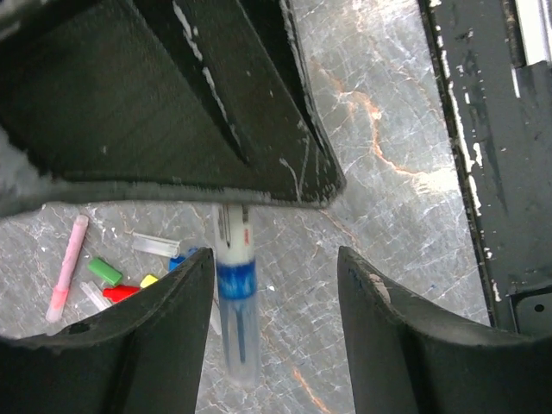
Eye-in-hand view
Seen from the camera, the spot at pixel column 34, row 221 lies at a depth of 35.2cm.
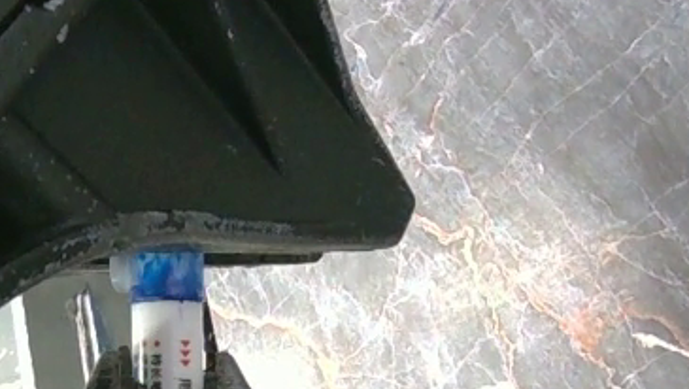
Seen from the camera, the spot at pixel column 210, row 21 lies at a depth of 11.6cm.
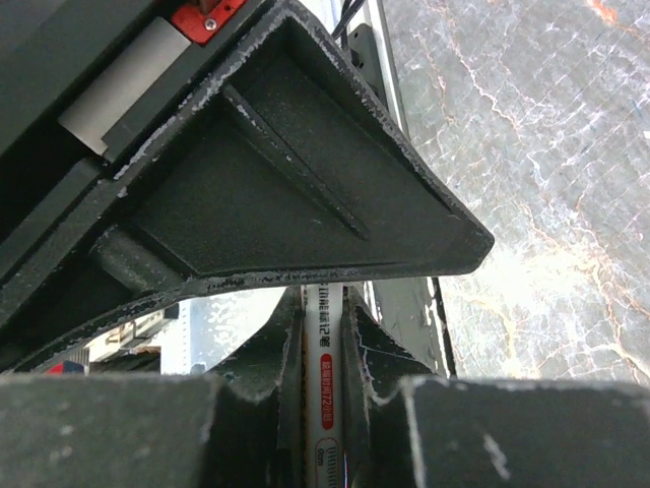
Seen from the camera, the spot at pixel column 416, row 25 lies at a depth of 40.5cm.
